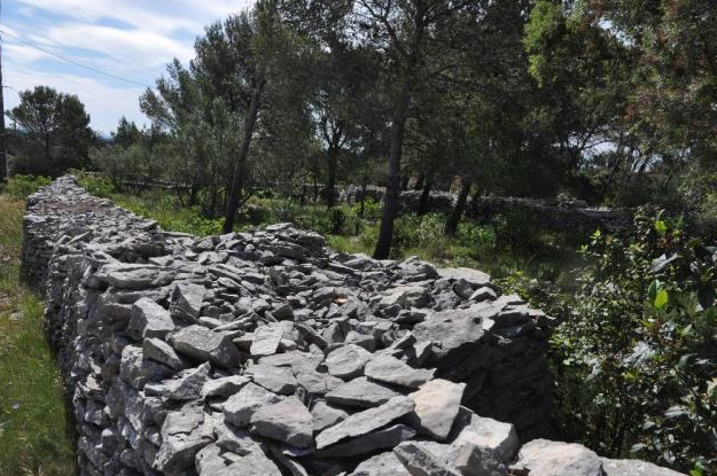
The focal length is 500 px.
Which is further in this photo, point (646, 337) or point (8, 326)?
point (8, 326)

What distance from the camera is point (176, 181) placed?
2010cm

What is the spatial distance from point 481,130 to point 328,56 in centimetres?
460

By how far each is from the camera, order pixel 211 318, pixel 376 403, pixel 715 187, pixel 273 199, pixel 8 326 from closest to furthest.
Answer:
pixel 376 403 < pixel 211 318 < pixel 8 326 < pixel 715 187 < pixel 273 199

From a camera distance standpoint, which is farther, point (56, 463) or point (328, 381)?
point (56, 463)

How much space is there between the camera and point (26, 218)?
1266 centimetres

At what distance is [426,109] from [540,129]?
703 centimetres

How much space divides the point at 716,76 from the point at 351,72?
286 inches

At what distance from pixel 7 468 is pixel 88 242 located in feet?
10.4

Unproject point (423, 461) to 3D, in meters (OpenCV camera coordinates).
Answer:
(0.30, 1.03, 2.29)

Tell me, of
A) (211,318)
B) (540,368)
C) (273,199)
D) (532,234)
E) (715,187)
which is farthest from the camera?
(273,199)

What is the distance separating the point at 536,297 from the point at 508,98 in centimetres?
733

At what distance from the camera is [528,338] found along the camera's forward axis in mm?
4913

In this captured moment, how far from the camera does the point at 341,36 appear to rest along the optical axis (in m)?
12.2

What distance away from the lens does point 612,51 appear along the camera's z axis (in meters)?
11.2

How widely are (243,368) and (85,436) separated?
2.25 metres

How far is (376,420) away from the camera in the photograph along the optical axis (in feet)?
8.92

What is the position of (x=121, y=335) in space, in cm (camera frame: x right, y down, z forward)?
(-202, 83, 423)

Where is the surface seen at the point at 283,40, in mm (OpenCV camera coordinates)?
(-1789, -4735, 11929)

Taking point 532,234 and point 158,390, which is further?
point 532,234

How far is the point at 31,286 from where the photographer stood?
11368mm

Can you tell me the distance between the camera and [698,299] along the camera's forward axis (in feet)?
7.47

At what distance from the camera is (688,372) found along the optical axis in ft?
9.17
